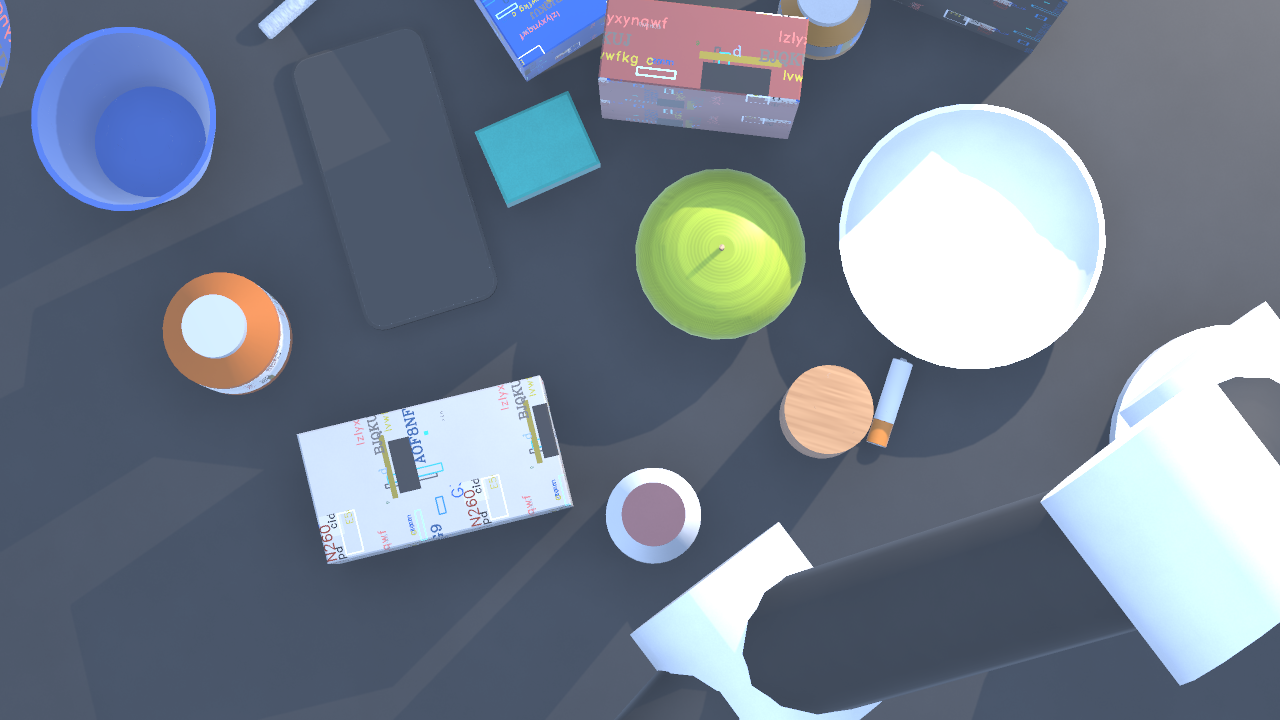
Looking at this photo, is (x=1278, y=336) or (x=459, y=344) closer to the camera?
(x=1278, y=336)

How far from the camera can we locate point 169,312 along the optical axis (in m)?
2.09

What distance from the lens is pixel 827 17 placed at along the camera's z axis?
208.9cm

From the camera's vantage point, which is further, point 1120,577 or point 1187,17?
point 1187,17

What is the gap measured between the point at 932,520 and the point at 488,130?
0.30 m

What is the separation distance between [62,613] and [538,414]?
0.884 ft

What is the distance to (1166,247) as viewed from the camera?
2.17 metres

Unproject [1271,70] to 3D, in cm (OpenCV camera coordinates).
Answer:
(31.8, -14.6, 217.9)

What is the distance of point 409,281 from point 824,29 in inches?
9.70

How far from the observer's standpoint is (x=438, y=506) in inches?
82.47

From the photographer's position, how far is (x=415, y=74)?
7.123 ft

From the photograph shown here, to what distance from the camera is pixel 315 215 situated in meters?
2.18

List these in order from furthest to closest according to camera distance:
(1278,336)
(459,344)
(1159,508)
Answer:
(459,344), (1278,336), (1159,508)

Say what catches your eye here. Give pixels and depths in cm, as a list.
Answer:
- battery (889,402): 216.0 cm
- box (701,67): 200.4 cm

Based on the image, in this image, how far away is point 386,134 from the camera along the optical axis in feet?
7.12

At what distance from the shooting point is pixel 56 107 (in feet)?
6.87

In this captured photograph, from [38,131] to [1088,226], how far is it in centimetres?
51.7

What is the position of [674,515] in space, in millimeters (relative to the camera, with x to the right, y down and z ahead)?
(16, 73, 2025)
